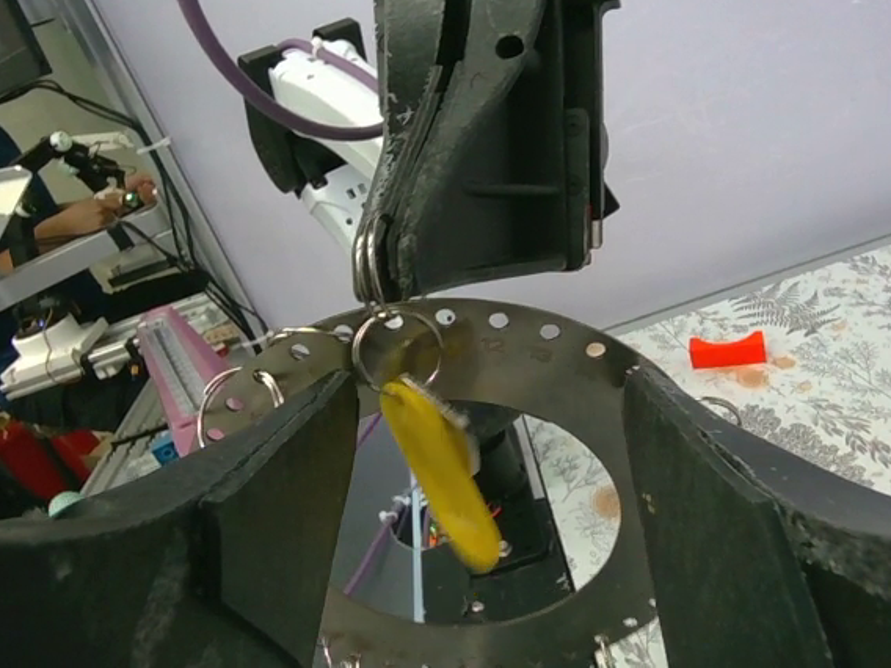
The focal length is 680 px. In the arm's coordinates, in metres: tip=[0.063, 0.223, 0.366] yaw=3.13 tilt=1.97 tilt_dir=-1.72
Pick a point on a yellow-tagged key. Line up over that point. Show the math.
Yellow-tagged key: pixel (441, 472)
Going straight down, the gripper lands at: (489, 382)
Gap right in the picture ≈ -0.014 m
Gap up in the picture ≈ -0.013 m
Picture right, in the arm's axes = (cos(yaw), sin(yaw)) = (cos(3.13), sin(3.13)) = (-1.000, 0.012)
Picture up, in the arm's axes = (-sin(yaw), cos(yaw)) = (-0.012, -1.000)
Move = gap right * picture right + gap up * picture up = -0.014 * (-1.000, 0.012) + (-0.013) * (-0.012, -1.000) = (0.014, 0.013) m
New position = tip + move = (0.063, 0.223) + (0.014, 0.013) = (0.077, 0.236) m
Length of the move = sqrt(0.014^2 + 0.013^2) = 0.019 m
Already lined up (within 0.02 m)? 0.019 < 0.02, so yes
